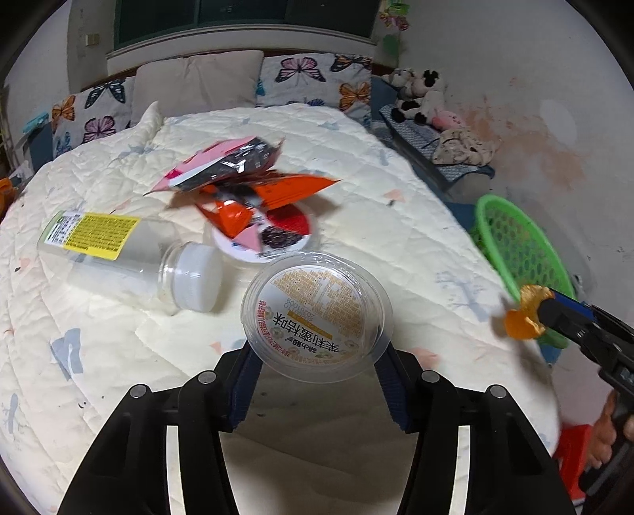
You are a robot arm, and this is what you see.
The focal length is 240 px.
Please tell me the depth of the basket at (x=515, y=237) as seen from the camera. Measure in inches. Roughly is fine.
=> 14 in
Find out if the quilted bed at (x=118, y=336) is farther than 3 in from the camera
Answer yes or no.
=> yes
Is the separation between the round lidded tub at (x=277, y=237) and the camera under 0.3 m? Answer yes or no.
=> yes
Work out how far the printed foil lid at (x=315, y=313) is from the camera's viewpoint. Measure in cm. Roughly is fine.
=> 11 cm
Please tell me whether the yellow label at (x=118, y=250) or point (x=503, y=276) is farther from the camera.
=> point (x=503, y=276)
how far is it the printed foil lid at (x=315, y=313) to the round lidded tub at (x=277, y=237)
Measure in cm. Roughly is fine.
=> 8 cm
